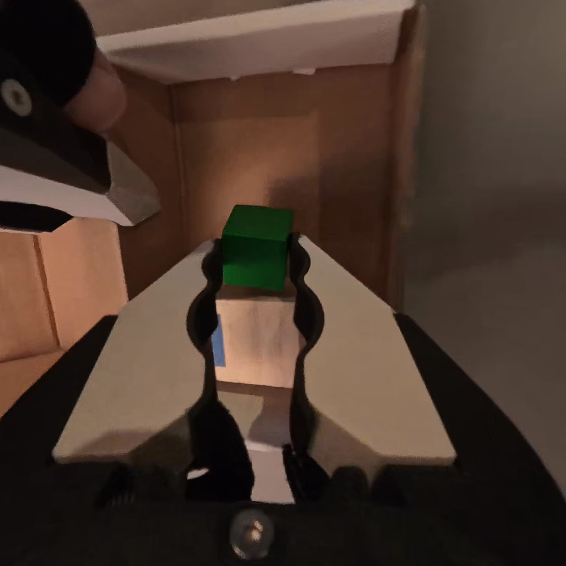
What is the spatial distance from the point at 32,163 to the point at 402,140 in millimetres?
112

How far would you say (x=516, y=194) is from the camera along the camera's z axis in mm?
158

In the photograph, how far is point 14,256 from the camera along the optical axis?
201 mm

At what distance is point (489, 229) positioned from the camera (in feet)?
0.54

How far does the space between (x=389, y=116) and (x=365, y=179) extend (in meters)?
0.03

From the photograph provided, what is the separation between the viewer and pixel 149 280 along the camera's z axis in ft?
0.52

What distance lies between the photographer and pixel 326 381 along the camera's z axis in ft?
0.25

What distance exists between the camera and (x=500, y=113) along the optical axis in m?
0.15

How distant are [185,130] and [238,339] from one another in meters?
0.10

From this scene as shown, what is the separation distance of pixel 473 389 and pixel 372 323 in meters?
0.03

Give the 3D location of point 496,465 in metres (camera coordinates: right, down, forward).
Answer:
(0.035, 0.030, 0.064)

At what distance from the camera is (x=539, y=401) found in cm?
18.2

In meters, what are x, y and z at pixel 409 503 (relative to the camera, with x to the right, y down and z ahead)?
(0.019, 0.033, 0.058)

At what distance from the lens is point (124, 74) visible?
0.436 ft

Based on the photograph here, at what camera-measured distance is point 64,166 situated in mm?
73

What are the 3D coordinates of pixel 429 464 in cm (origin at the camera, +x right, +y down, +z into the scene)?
(2.4, 3.0, 6.4)
